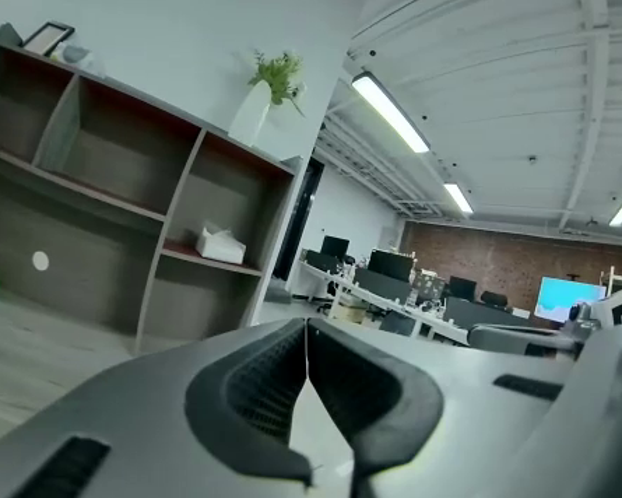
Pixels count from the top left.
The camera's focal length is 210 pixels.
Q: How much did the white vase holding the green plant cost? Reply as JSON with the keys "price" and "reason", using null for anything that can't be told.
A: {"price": null, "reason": "The photo can't show what the vase cost."}
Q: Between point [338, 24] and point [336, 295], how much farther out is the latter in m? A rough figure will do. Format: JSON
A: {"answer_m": 2.27}
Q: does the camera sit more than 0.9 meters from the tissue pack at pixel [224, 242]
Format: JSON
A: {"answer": false}
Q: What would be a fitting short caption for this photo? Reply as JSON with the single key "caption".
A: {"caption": "A gripper's view of an office with shelving, desks and a brick wall"}
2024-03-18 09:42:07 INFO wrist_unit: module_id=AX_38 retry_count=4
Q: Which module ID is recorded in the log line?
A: The module ID recorded is AX_38.
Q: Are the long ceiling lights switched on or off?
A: The ceiling lights are switched on.
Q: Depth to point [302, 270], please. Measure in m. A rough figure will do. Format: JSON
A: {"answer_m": 3.72}
